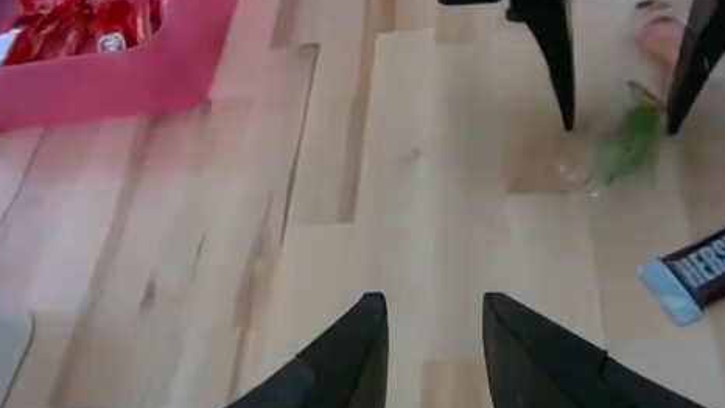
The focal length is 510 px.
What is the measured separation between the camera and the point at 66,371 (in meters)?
0.301

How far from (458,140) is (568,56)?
0.079 m

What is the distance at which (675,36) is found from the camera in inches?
11.48

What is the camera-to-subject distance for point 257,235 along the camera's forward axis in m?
0.312

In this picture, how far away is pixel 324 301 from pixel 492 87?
0.169 meters

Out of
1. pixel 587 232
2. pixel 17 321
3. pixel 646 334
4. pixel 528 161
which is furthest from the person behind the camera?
pixel 17 321

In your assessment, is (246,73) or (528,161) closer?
(528,161)

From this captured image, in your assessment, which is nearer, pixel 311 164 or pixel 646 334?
pixel 646 334

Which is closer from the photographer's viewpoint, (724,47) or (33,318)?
(724,47)

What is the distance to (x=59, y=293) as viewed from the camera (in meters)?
0.333

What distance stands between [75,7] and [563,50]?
0.425 m

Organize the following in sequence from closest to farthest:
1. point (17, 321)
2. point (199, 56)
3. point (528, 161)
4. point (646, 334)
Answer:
point (646, 334) → point (528, 161) → point (17, 321) → point (199, 56)

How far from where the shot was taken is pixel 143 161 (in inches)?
14.66

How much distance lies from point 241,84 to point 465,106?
0.563 feet

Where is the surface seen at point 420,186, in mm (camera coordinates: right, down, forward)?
(35, -10, 297)

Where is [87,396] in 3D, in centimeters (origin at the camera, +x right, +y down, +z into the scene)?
(-15.6, 10.9, 28.8)

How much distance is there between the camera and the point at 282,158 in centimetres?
33.8

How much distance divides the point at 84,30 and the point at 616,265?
46.5 cm

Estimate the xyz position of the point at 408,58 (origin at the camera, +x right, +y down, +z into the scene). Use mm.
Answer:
(32, -100, 352)

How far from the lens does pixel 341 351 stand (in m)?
0.076

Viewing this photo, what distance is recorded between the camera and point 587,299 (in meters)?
0.238

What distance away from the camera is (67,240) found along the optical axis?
35.4 centimetres

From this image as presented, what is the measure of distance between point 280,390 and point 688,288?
0.226 meters
